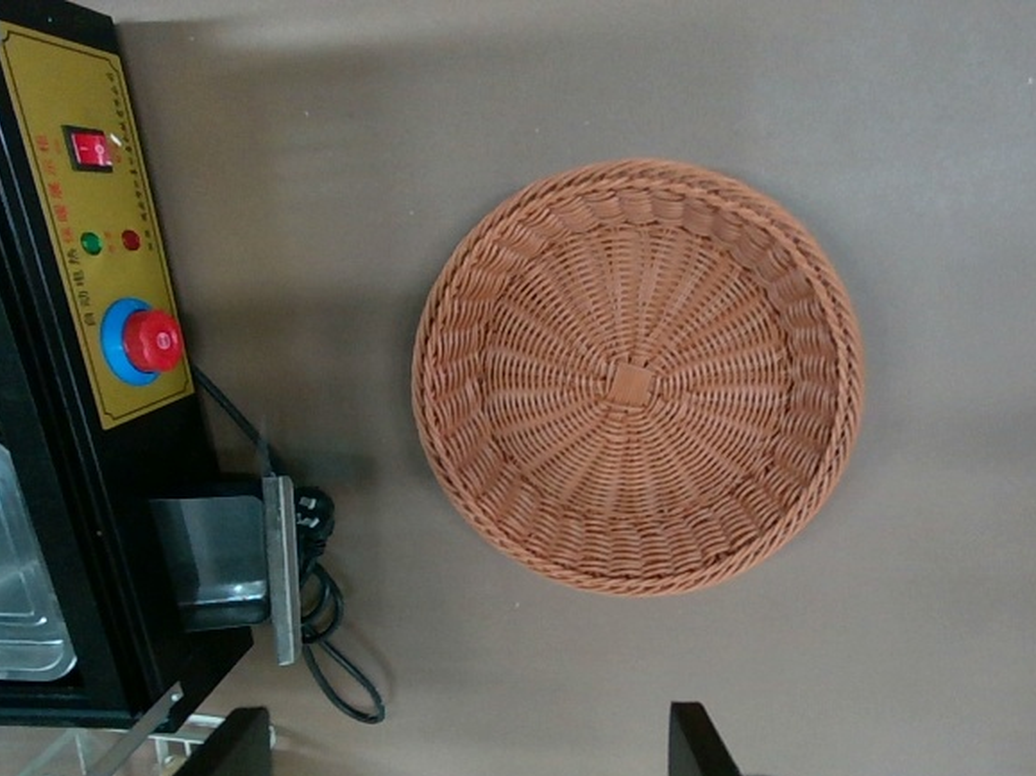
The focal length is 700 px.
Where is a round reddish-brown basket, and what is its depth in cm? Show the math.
Pixel: (637, 362)
Edge pixels: (414, 377), (861, 377)
Size in pixels = 861 − 414 = 447 px
Actual size ≈ 29.0 cm
Depth = focal length × actual size / size in pixels = 700 × 29.0 / 447 = 45.4 cm
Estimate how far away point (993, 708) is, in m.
0.557
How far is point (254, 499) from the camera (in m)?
0.491
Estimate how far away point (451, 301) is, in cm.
45.1
